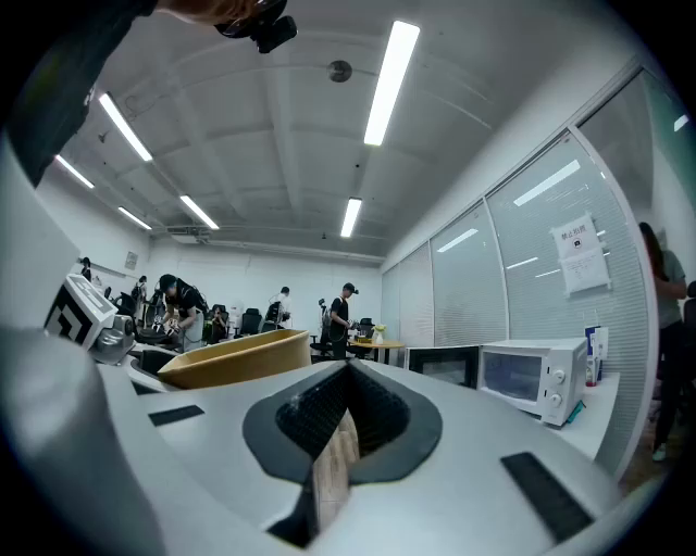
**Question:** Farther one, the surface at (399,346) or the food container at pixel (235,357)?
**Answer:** That's the surface at (399,346).

